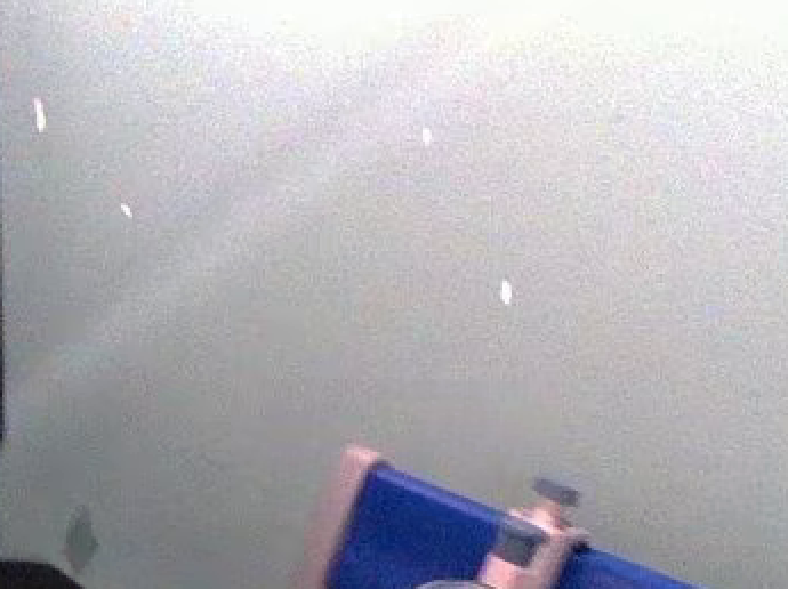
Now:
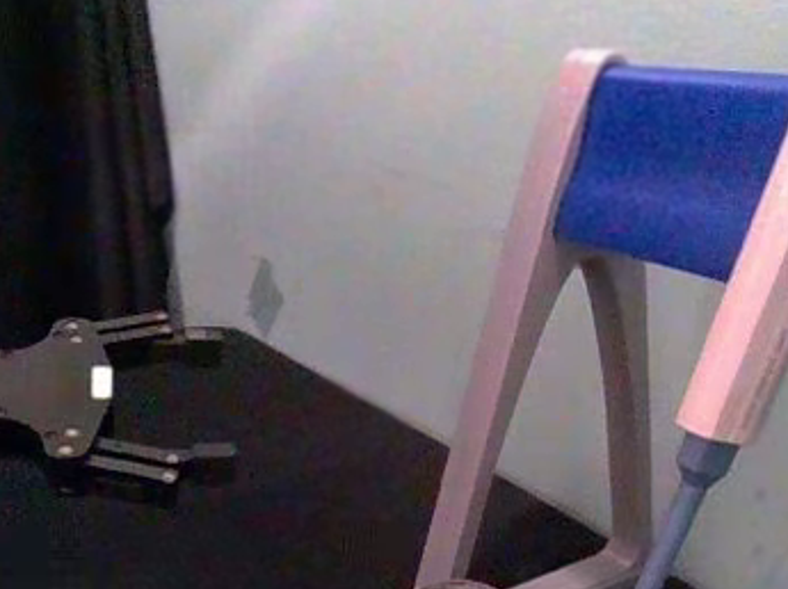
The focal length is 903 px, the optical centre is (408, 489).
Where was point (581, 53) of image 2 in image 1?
[357, 450]
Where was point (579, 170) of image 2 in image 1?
[349, 544]
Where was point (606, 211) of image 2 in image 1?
[370, 573]
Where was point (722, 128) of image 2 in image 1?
[450, 537]
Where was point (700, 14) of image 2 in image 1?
[456, 405]
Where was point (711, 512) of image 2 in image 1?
out of view
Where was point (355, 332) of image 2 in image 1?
out of view
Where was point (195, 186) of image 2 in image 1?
[23, 431]
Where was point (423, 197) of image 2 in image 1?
[234, 489]
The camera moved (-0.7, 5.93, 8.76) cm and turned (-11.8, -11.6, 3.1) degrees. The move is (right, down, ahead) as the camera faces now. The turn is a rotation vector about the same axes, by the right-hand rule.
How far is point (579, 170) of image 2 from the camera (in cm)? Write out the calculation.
Match in image 1: (349, 544)
Lens distortion: small
Corrected for the turn = (349, 544) rotated by (11.8, 11.6, -3.1) degrees = (532, 354)
Disparity in y = 354 - 170 = 184 px
Pixels from centre = 354 - 489 = -135 px
Depth = (focal length * move down - pixels from centre * move ahead) / disparity = (903 * 5.93 - (-135) * 8.76) / 184 = (5354.79 - (-1182.6)) / 184 = 6537.39 / 184 = 35.5 cm
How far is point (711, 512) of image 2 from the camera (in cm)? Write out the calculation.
Match in image 1: out of view, so can't triangulate
Depth: about 48.8 cm
